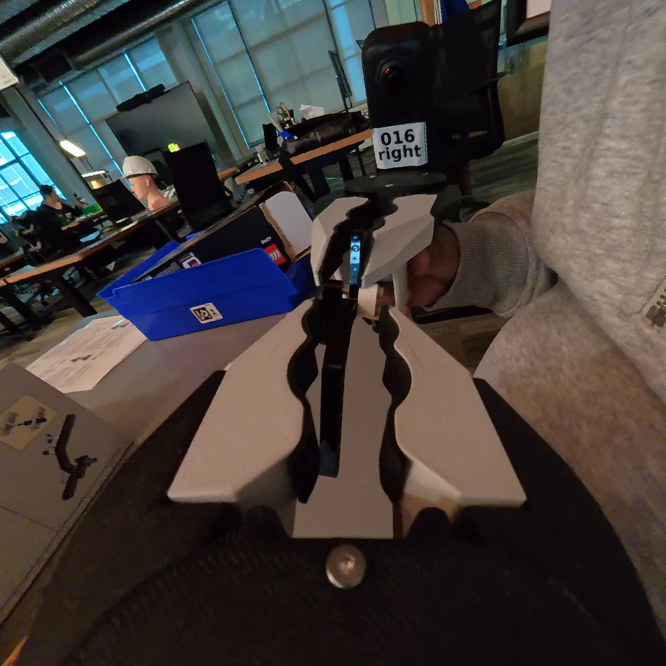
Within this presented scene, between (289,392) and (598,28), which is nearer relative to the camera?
(289,392)

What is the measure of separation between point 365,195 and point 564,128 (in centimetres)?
11.2

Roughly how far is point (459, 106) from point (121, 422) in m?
2.282

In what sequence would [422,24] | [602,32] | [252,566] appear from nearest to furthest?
[252,566], [602,32], [422,24]

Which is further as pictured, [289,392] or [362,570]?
[289,392]

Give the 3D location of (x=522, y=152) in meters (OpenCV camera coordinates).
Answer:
(1.840, -1.743, 3.140)

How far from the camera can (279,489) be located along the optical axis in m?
0.068

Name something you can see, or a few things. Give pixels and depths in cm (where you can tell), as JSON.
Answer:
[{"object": "blue bin", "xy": [201, 296], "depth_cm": 48.2}, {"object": "hoodie", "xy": [641, 329], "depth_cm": 11.0}, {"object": "long black lego beam", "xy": [333, 376], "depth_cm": 13.1}, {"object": "black box", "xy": [231, 244]}, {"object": "paper sheet", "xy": [85, 351], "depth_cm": 63.4}]

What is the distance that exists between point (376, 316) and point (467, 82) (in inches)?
91.16

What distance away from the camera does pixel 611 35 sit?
12.0cm

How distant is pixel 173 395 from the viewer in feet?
1.354

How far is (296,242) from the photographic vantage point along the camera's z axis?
483 mm

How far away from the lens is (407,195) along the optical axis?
0.210 m

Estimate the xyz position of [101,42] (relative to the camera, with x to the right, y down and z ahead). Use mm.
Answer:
(-3255, -4083, 4974)

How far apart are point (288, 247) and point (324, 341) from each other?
0.371 meters

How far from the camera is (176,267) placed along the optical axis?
52.8 centimetres

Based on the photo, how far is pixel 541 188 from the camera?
17.4 centimetres

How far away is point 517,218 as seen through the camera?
0.278m
